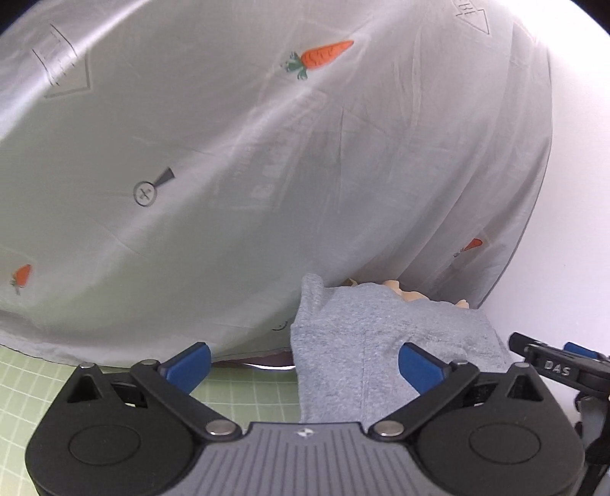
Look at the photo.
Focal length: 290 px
Depth estimate for the thin grey carrot-patterned sheet @ 267,152, please.
[1] 43.2 inches
[2] 21.2 inches
[3] 10.4 inches
Answer:
[3]
Depth to the point at 436,192, please.
[1] 12.3 inches
[2] 2.8 inches
[3] 5.9 inches
[4] 1.4 inches
Answer:
[1]
The point at 426,209 and the point at 192,147: which is further from the camera?
[1] the point at 192,147
[2] the point at 426,209
Answer:
[2]
Tell me: the point at 394,170 or the point at 136,70, which is nearer the camera?
[1] the point at 136,70
[2] the point at 394,170
Answer:
[1]
